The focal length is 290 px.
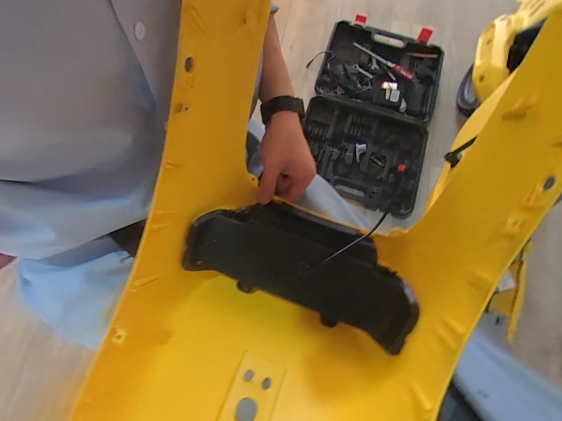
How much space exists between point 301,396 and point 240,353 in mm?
90

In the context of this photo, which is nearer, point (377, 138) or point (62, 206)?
point (62, 206)

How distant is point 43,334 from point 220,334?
0.746m

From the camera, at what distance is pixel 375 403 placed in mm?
309

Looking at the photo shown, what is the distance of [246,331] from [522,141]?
14.40 inches

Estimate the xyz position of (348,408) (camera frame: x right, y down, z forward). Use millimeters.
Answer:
(75, 220, 323)

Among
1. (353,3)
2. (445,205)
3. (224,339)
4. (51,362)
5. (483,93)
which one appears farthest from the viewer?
(353,3)

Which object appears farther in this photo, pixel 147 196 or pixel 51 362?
pixel 51 362

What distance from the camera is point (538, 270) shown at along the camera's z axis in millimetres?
926

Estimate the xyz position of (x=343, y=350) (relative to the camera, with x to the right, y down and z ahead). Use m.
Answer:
(0.081, 0.181, 0.378)

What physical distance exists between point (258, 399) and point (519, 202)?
348 mm

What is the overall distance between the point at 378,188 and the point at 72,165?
791mm

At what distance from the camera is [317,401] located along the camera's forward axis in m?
0.342

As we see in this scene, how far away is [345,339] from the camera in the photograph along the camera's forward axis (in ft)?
1.270

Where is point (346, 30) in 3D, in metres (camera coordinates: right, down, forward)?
(0.227, -0.622, 1.012)

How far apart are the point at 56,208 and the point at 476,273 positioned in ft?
1.339

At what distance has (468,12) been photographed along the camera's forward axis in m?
1.020

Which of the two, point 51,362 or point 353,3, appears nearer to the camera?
point 51,362

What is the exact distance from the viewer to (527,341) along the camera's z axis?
2.799ft

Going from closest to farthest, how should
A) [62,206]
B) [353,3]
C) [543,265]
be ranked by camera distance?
[62,206], [543,265], [353,3]

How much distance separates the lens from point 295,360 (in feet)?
1.233

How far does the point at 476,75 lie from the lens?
0.744 m

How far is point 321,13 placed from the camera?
1.059 meters
